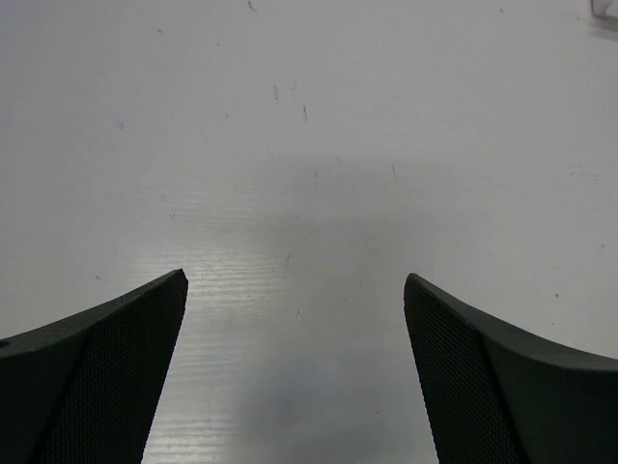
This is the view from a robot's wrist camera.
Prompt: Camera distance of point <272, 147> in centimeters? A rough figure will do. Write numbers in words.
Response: Thirty centimetres.

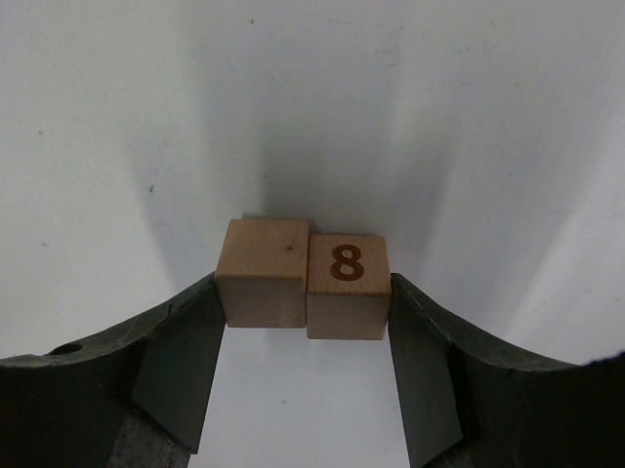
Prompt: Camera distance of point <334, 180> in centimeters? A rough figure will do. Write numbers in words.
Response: Fourteen centimetres.

